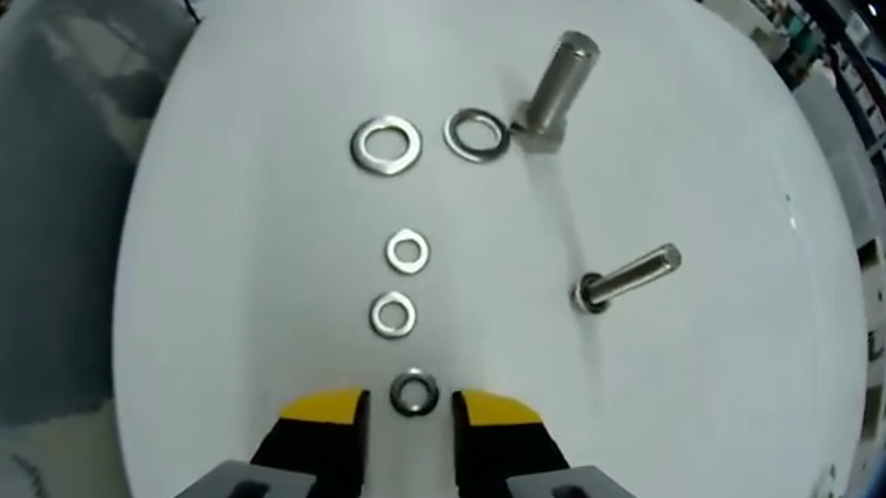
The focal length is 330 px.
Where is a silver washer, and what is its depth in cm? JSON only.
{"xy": [374, 164], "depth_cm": 15.6}
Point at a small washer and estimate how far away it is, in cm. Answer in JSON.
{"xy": [409, 408], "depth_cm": 11.8}
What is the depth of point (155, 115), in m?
0.178
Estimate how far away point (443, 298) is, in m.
0.135
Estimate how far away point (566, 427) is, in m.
0.114
